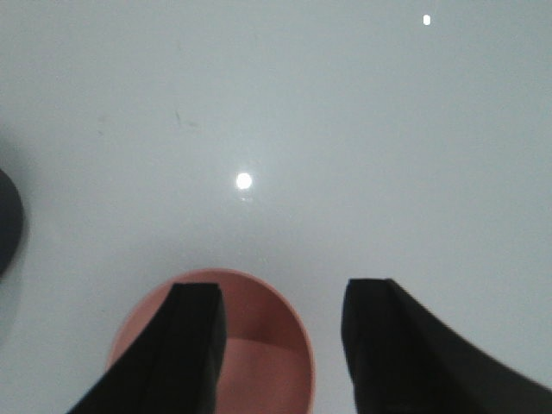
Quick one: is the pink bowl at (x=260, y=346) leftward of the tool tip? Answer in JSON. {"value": true}
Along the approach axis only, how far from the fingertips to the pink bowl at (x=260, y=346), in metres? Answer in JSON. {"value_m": 0.155}
